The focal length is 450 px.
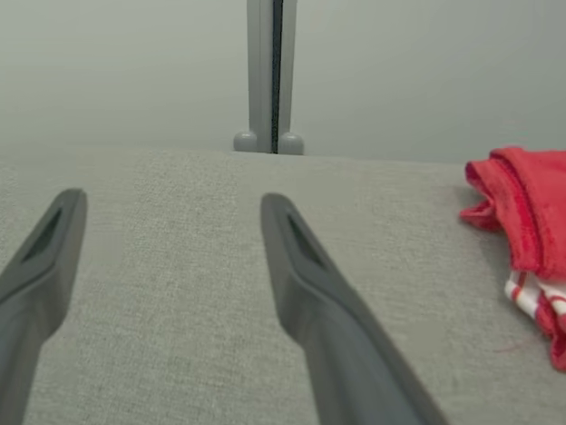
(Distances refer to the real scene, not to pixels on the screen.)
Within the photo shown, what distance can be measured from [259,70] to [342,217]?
390mm

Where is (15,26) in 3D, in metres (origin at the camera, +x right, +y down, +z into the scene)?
(-0.430, -0.304, 0.625)

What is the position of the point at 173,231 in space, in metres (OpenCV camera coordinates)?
(-0.078, 0.014, 0.312)

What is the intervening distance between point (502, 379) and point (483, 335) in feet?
0.081

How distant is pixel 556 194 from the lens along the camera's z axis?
1.019ft

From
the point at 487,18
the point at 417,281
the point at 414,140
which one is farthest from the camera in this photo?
the point at 414,140

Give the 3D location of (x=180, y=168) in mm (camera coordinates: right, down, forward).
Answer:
(-94, -41, 399)

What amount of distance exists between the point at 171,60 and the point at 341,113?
0.881ft

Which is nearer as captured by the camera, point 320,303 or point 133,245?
point 320,303

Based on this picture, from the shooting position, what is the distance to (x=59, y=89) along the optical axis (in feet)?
2.251

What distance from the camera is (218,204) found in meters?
0.343

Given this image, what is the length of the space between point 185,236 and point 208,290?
0.054 meters

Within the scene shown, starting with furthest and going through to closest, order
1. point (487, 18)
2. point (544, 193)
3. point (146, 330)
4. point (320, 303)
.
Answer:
point (487, 18), point (544, 193), point (146, 330), point (320, 303)

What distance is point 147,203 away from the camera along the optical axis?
341 millimetres

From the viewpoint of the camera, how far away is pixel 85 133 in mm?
733

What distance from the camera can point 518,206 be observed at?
0.303 meters

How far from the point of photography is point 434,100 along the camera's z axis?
661 millimetres

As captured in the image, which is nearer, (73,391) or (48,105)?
(73,391)

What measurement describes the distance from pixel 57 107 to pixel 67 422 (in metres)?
0.656

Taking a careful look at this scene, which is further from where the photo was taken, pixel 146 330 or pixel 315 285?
pixel 146 330

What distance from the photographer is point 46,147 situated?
1.417ft

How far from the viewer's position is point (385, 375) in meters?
0.072

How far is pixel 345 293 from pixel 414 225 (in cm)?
26.4
